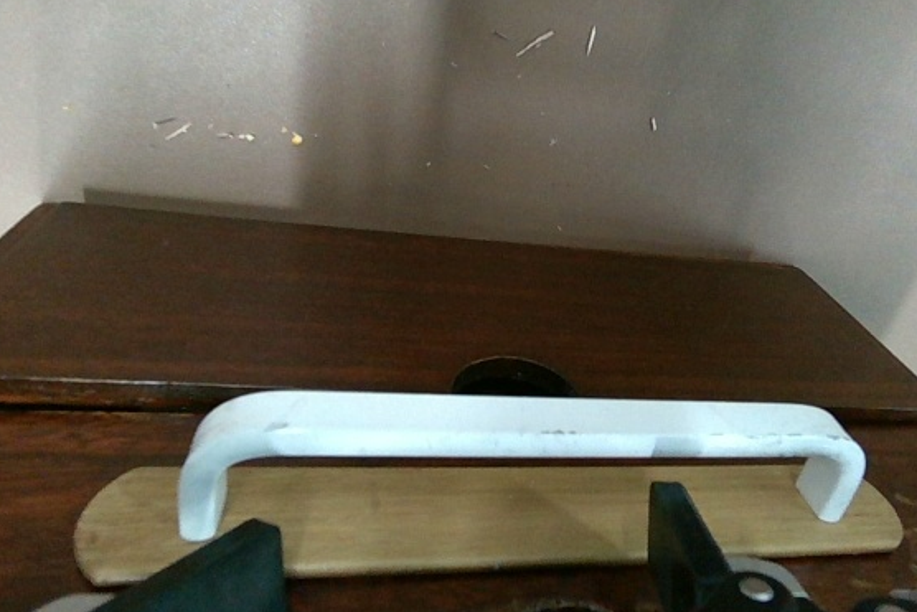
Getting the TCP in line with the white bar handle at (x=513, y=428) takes 1.3 centimeters right and 2.7 centimeters up.
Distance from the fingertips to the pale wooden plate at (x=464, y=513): 1.5 centimeters.
